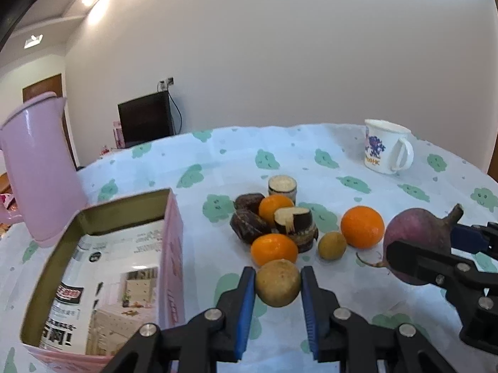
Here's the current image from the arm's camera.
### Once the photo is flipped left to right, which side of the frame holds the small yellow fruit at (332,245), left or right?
Left.

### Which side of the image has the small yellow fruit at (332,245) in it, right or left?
Right.

